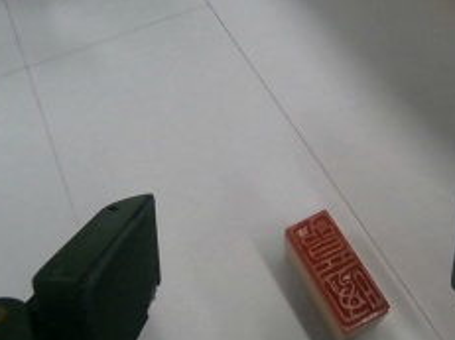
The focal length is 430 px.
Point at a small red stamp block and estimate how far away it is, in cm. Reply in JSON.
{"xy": [349, 301], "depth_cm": 12.0}
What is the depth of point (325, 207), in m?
0.160
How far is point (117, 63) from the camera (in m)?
0.198
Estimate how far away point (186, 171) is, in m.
0.169
